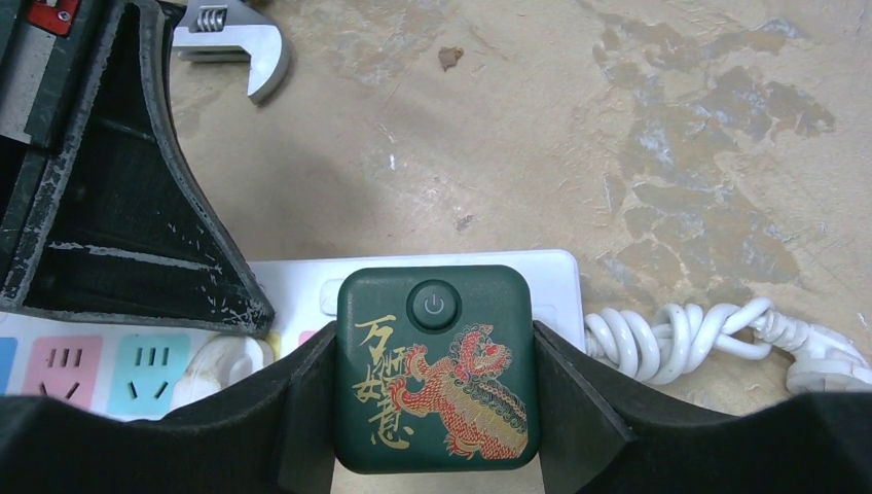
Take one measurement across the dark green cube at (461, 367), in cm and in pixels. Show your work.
True size ≈ 5.3 cm
Endpoints: (338, 371), (534, 366)
Apparent size = √((534 − 338)² + (371 − 366)²) = 196 px
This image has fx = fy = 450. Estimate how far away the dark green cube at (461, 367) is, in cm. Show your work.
Distance = focal length × true size ÷ apparent size = 450 × 5.3 ÷ 196 = 12.2 cm
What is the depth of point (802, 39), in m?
0.239
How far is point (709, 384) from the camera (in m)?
0.197
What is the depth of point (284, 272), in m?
0.198
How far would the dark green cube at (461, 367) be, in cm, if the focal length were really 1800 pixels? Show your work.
Distance = focal length × true size ÷ apparent size = 1800 × 5.3 ÷ 196 = 48.7 cm
